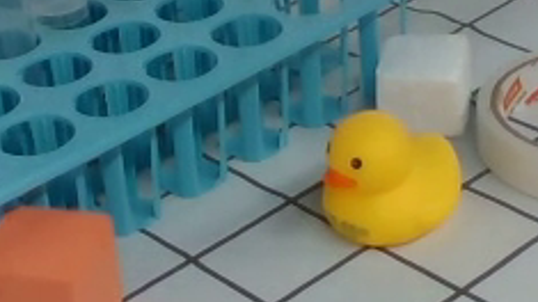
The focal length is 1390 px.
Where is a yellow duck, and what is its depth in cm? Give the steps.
Position in the image: (392, 184)
Endpoints: (328, 173), (462, 188)
Size in the image = √((462 - 328)² + (188 - 173)²) = 135 px
Real size ≈ 4.8 cm
Depth = focal length · real size / size in the image = 1390 · 4.8 / 135 = 49.4 cm
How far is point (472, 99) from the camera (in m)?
0.561
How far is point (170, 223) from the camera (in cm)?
50.3
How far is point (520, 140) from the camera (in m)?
0.500
